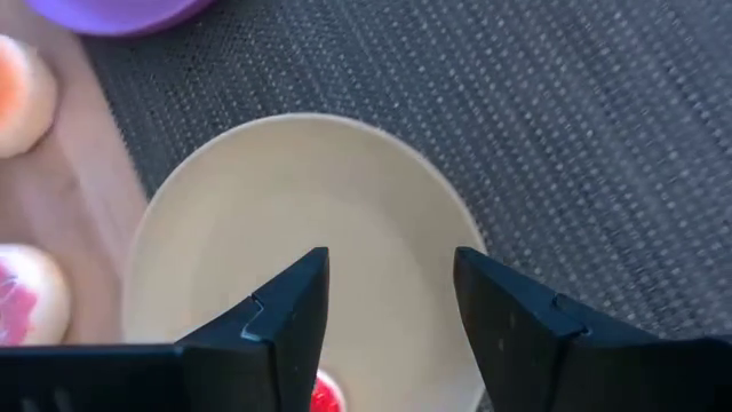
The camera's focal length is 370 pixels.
- What translation vector, in centimetres, points from the camera to the cream donut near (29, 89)? Axes: x right, y down, z forward.
= (-21.3, -7.5, 23.6)
